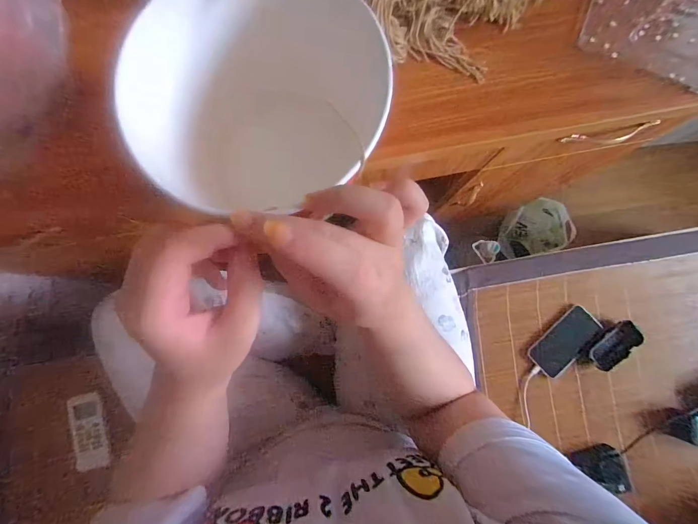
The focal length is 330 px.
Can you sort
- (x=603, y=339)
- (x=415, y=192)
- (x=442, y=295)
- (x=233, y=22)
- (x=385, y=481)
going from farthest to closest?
(x=603, y=339) > (x=442, y=295) > (x=385, y=481) > (x=233, y=22) > (x=415, y=192)

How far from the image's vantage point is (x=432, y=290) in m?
0.466

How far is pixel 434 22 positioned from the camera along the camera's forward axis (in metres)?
0.336

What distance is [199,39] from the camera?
230 mm

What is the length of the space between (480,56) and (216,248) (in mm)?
331

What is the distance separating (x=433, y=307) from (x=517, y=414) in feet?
1.166

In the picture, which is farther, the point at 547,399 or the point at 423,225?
the point at 547,399

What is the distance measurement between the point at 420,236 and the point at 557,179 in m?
0.826

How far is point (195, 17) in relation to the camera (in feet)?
0.722

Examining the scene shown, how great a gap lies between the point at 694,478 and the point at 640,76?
70.5 cm

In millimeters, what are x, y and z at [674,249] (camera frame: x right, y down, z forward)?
(732, -29, 754)

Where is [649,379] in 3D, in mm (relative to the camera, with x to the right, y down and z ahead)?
(563, 219, 626)

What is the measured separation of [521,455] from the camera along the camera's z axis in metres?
0.278

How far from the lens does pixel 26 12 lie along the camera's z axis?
27.0 centimetres

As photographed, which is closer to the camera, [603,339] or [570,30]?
[570,30]

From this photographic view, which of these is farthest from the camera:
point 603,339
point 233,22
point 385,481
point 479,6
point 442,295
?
point 603,339

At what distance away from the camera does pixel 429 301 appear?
0.462 m

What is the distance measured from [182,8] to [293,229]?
176 mm

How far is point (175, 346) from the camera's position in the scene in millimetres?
193

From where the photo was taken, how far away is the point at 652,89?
0.345m

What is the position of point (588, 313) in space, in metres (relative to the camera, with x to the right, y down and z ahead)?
(0.459, 0.098, 0.642)

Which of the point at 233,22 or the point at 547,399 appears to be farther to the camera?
the point at 547,399

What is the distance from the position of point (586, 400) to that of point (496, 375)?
16.3 centimetres
